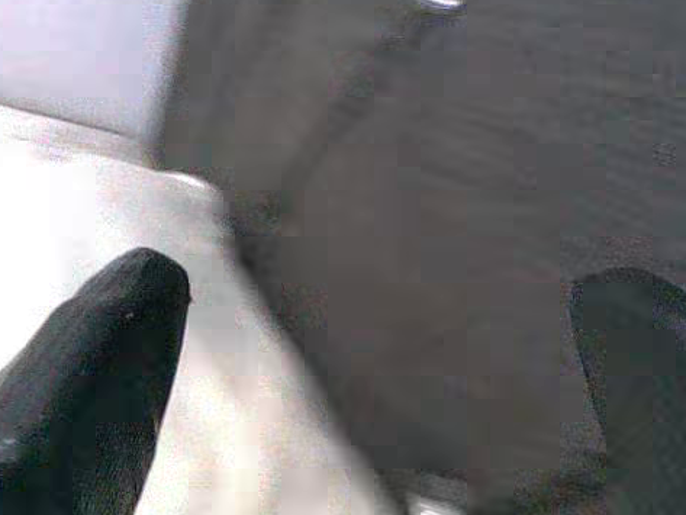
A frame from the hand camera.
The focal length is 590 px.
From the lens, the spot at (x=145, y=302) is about 0.079 metres away.
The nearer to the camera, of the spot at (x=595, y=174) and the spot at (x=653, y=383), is the spot at (x=653, y=383).
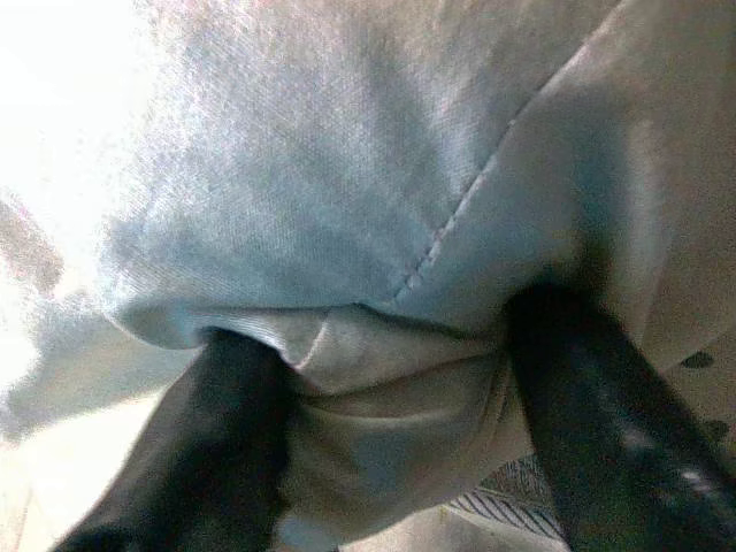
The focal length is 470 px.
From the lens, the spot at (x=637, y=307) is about 0.081 metres away.
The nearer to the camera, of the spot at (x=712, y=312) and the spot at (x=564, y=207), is the spot at (x=564, y=207).
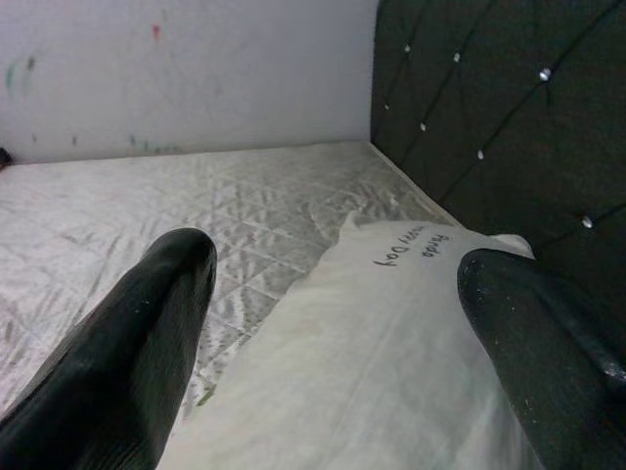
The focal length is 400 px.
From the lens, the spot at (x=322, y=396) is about 0.350 metres away.
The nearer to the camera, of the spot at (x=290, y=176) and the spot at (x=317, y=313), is the spot at (x=317, y=313).
